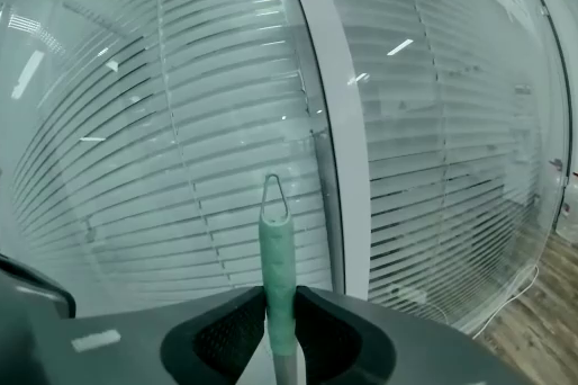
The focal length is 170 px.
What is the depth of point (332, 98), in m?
0.14
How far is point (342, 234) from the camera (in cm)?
18.3
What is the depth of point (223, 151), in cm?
18.7
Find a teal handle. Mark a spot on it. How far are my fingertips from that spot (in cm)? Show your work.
Where the fingertips would meet: at (272, 283), depth ≈ 10.7 cm
Teal handle: at (276, 230), depth ≈ 9.9 cm
Forward = object depth - fingertip depth = 9.9 - 10.7 = -0.8 cm
Right of the fingertips ≈ 0.3 cm
Down from the fingertips ≈ -3.8 cm
Total distance = √(forward² + right² + down²) = √((-0.8)² + 0.3² + (-3.8)²) = 3.9 cm
